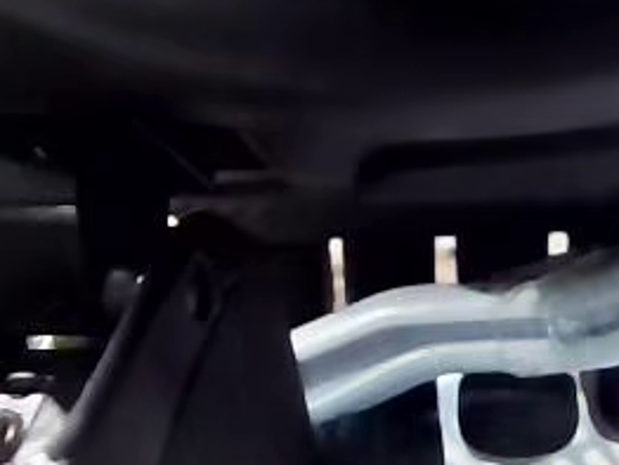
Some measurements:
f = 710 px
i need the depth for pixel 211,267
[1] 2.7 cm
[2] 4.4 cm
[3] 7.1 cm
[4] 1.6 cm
3

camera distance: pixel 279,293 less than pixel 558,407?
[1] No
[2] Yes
2

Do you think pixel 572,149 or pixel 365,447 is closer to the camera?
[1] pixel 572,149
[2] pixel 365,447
1

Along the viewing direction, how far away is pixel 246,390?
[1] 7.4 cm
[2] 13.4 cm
1

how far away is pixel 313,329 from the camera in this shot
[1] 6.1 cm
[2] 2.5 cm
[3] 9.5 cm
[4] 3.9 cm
3

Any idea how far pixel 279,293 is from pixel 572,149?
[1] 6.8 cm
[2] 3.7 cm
2

